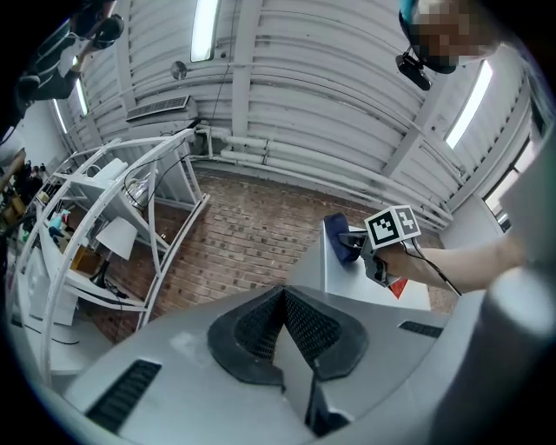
Q: From this vantage point, how far off is the spot at pixel (363, 128) (feet)? Digits only.
A: 3.8
Q: Tell me the distance from the camera to the spot at pixel (286, 119). (Unit: feet) Digits only.
A: 4.1
Q: Please determine how far apart the spot at pixel (363, 239) and the spot at pixel (198, 180) are. (Unit: feet) Digits only.
A: 5.3
Q: What's the depth to the spot at pixel (198, 180) (feet)? Digits only.
A: 4.3
Q: Check: the spot at pixel (294, 122) nearer than 5.8 ft to camera? Answer yes or no.
A: yes
